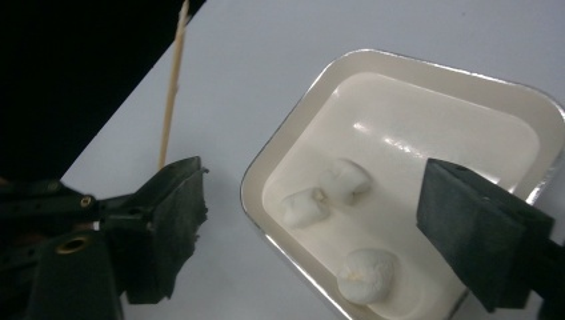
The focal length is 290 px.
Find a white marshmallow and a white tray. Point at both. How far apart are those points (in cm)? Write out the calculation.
White marshmallow: at (365, 274), depth ≈ 15.2 cm
White tray: at (393, 110), depth ≈ 19.8 cm
Gap in the image plane ≈ 10.0 cm
Depth gap = 19.8 − 15.2 = 4.6 cm
Straight-line distance = √(gap in the image plane² + depth gap²) = √(10.0² + 4.6²) = 11.0 cm
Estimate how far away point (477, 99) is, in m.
0.17
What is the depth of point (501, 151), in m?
0.16
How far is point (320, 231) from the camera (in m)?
0.19
